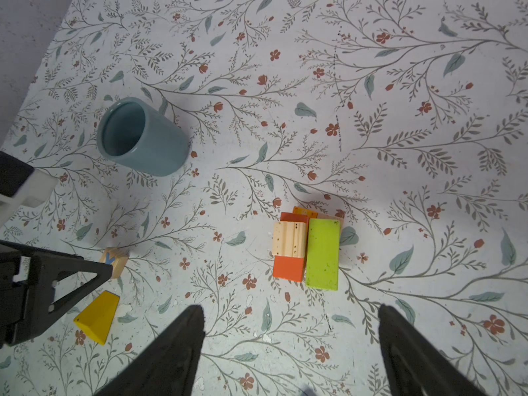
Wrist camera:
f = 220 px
The natural block at x=112, y=254 or the green block at x=323, y=245: which is farther from the fingertips of the gripper? The natural block.
In the camera view, which way is the natural block at x=112, y=254 from the orange block at x=287, y=266: left or right? Left.
Determine whether a 0.21 m forward translation of the gripper leaves the fingertips short of the point level with the orange block at x=287, y=266. Reply YES or NO. NO.
